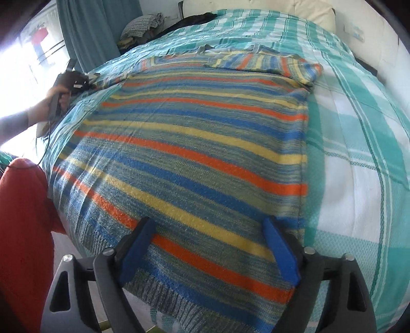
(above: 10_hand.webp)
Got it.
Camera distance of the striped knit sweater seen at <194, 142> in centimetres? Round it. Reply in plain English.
Estimated at 14 cm.
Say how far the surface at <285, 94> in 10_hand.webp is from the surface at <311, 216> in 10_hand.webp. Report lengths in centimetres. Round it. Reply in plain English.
I get 16 cm.
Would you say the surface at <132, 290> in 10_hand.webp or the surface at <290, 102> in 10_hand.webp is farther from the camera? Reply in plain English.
It's the surface at <290, 102> in 10_hand.webp.
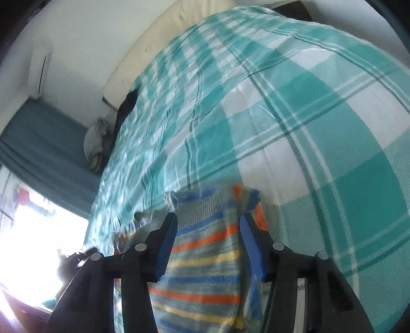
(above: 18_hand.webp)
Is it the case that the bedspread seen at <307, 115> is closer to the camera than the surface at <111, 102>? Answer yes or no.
yes
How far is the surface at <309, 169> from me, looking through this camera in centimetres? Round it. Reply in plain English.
The surface at <309, 169> sits about 13 cm away.
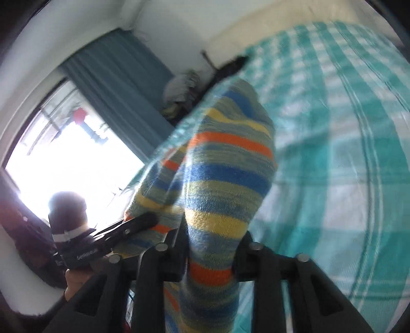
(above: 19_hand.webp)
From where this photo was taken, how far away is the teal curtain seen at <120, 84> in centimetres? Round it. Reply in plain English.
Depth: 150 cm.
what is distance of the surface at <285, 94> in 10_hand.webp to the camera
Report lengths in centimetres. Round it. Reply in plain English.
Close to 17 cm.
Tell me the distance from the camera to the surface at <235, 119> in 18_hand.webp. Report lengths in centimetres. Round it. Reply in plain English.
24 cm, roughly.
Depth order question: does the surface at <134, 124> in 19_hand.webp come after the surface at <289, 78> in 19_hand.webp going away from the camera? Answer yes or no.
yes
